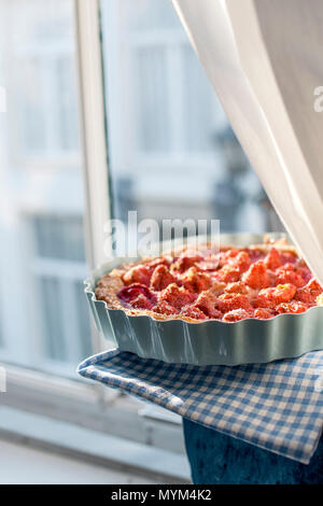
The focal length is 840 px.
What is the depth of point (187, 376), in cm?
78.9
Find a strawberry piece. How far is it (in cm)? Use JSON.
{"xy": [275, 295], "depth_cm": 79.9}
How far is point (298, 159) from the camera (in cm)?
74.9
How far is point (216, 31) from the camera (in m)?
0.78
